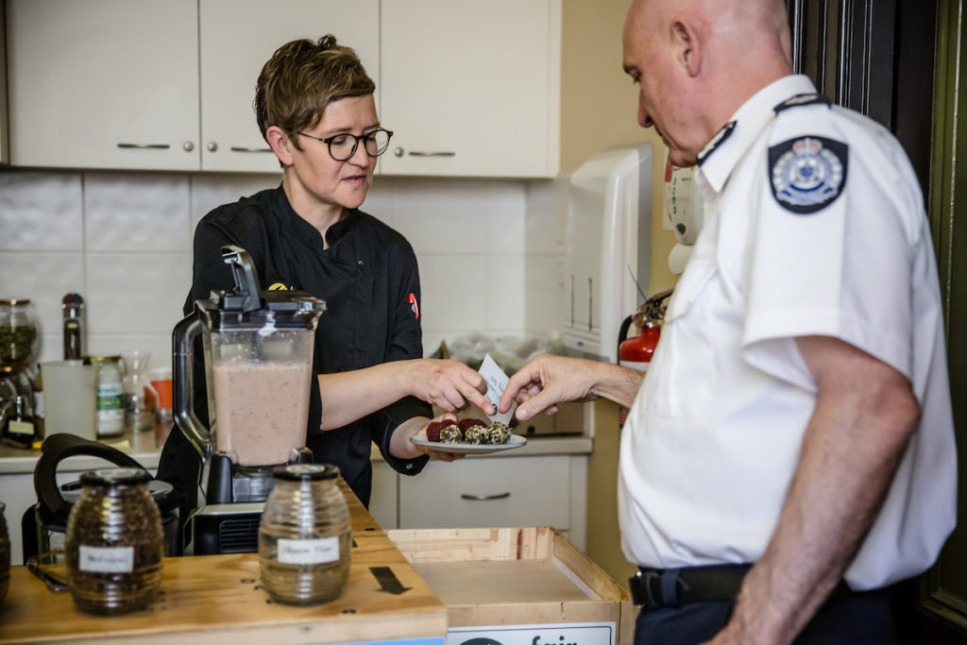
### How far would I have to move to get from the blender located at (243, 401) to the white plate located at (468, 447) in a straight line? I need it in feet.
1.3

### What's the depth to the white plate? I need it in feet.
7.4

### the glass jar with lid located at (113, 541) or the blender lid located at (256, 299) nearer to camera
glass jar with lid

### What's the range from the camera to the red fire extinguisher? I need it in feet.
9.2

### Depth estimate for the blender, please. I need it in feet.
6.6

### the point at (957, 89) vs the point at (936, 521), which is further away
point at (957, 89)

